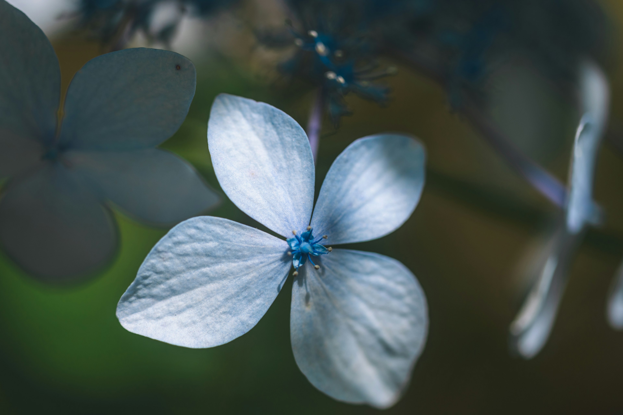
### What's the length of the vector from the out-of-focus white petal @ (587, 147) to the translucent petal @ (205, 283)? (Unit: inches) A rough figure will do.
2 in

